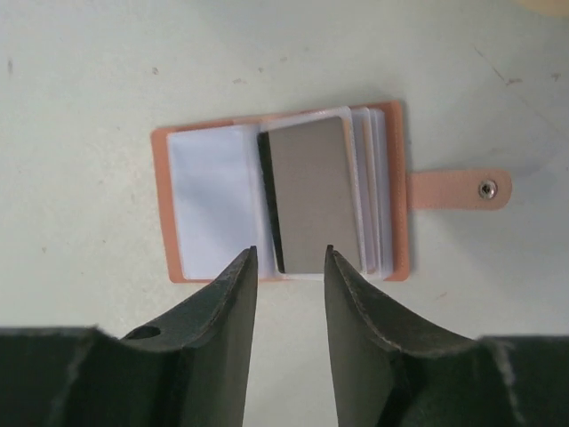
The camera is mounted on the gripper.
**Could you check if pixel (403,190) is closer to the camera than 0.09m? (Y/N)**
N

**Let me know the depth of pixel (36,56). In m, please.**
0.271

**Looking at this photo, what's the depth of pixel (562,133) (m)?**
0.199

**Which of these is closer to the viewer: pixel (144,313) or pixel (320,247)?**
pixel (320,247)

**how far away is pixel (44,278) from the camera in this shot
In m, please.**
0.299

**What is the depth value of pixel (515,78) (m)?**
0.201

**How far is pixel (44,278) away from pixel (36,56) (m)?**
0.164

